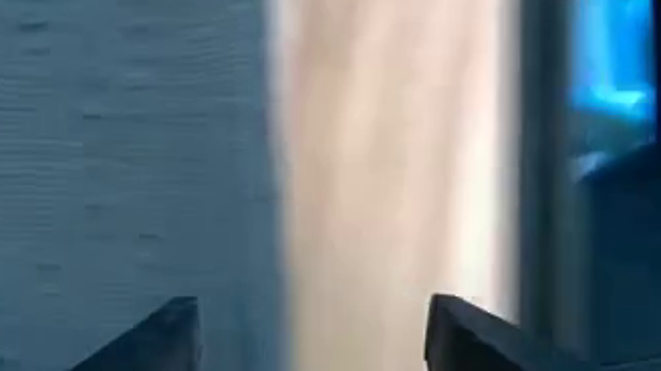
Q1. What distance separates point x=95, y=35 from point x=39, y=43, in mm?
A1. 11 mm

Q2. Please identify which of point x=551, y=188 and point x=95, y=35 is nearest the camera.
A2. point x=95, y=35

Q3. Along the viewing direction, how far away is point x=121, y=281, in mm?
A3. 126 mm

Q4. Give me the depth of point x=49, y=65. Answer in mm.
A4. 124 mm

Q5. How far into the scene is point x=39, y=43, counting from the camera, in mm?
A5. 124 mm

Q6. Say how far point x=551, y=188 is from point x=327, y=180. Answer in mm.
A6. 56 mm

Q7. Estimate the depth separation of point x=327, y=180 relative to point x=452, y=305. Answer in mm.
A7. 42 mm

